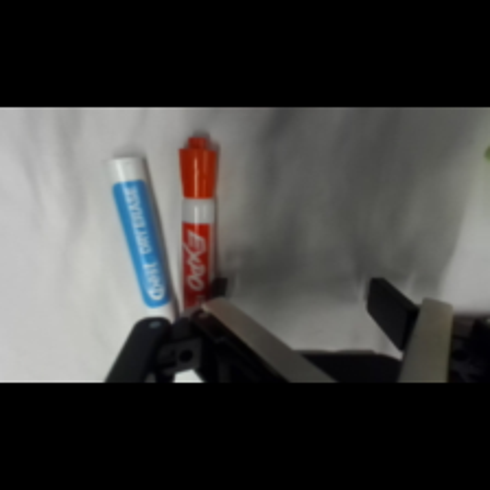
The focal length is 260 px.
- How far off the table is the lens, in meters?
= 0.136
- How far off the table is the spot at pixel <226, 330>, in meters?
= 0.055
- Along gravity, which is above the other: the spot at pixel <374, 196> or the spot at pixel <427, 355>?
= spot at pixel <427, 355>
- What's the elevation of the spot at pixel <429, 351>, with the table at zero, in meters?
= 0.067
